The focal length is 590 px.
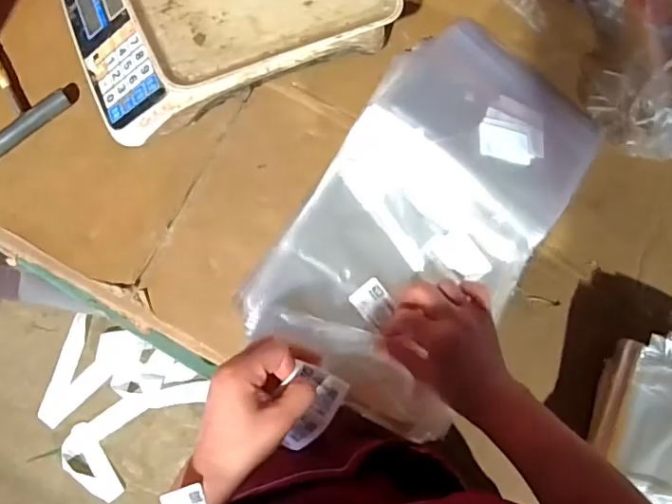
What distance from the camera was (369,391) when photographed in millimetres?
516

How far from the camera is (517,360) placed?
55.1cm

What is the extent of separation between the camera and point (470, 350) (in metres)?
0.461

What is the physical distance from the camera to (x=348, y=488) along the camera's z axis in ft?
1.511

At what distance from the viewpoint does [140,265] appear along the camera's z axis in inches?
20.31

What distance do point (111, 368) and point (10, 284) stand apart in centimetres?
57.4

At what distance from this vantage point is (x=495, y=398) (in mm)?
447

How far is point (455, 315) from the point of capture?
47.2cm

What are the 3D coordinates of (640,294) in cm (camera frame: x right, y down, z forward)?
(33.1, 3.3, 57.2)

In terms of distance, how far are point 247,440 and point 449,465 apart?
0.188 m

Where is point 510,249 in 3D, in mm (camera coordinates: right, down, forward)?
(164, -6, 535)

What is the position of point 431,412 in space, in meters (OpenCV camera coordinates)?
(0.088, 0.142, 0.506)

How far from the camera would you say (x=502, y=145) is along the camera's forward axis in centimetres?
50.7

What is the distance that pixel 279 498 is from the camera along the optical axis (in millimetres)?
470
